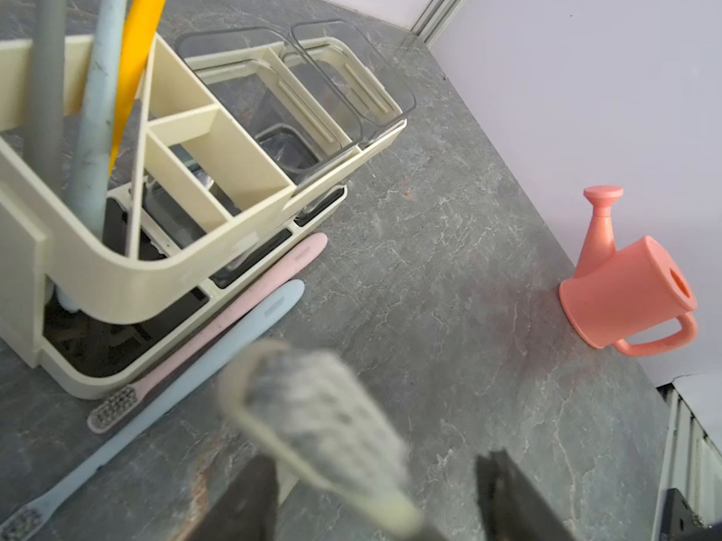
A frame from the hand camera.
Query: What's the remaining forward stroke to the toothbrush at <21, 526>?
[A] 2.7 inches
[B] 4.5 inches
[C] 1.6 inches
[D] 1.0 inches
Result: [D] 1.0 inches
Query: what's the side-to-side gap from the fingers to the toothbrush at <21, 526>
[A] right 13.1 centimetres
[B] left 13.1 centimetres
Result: [B] left 13.1 centimetres
